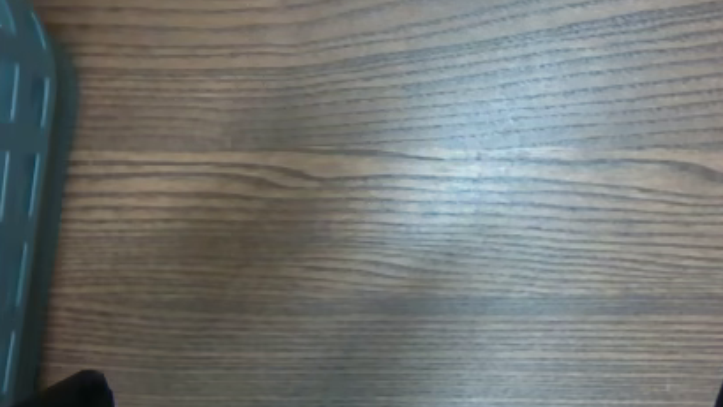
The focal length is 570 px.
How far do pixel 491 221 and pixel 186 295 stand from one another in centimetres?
15.4

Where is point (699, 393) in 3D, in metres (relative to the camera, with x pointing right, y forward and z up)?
(0.171, 0.276, -0.097)

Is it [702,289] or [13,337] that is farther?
[702,289]

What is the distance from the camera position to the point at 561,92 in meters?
0.276

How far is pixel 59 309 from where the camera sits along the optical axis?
290mm

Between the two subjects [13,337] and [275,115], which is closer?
[13,337]

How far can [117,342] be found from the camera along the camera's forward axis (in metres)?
0.290

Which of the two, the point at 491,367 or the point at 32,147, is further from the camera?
the point at 491,367

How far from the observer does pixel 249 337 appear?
0.939 ft

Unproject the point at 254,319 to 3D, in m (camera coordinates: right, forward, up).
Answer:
(-0.052, 0.286, -0.057)

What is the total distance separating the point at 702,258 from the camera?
27.4cm

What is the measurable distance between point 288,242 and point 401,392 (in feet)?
0.305

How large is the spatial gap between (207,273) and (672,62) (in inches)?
9.95

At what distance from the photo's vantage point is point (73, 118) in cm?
28.7

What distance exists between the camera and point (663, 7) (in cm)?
27.2

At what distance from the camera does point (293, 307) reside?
28.5cm

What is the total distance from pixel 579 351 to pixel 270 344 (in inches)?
6.04

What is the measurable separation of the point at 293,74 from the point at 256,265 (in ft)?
0.311

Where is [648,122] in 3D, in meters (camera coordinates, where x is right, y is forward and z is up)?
(0.142, 0.274, 0.040)

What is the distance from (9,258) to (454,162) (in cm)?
19.1

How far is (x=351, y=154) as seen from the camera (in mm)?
281
